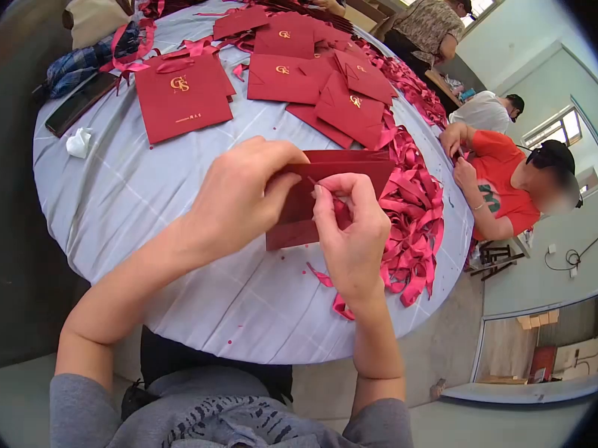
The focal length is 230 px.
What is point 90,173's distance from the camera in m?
0.225

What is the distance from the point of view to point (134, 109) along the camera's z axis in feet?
0.908

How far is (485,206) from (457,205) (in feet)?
0.486

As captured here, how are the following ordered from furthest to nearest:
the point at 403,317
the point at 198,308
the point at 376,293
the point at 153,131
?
the point at 403,317 → the point at 153,131 → the point at 198,308 → the point at 376,293

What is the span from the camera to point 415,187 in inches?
15.77

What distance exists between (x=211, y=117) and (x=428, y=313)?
53.0 cm

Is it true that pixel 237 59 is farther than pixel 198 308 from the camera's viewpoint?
Yes

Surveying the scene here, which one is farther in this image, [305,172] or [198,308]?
[198,308]

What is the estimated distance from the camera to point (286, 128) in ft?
1.258

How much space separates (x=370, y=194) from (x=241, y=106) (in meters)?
0.296

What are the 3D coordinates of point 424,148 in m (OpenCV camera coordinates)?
(0.373, -0.222, 0.581)

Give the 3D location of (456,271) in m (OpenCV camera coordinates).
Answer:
(0.397, 0.116, 0.471)

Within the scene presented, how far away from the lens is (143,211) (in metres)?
0.245

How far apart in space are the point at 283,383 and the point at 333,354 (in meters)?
0.250

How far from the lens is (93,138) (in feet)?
0.753

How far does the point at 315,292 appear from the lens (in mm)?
309

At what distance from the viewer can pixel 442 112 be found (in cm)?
71.5

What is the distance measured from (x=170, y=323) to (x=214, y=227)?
160mm

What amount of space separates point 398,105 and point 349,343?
2.198ft

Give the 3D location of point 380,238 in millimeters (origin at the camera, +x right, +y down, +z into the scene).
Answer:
(68, 12, 183)

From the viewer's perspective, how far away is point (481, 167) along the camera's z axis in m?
0.641

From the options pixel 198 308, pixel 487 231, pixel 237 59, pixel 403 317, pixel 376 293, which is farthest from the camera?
pixel 487 231

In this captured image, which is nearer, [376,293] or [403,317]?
[376,293]
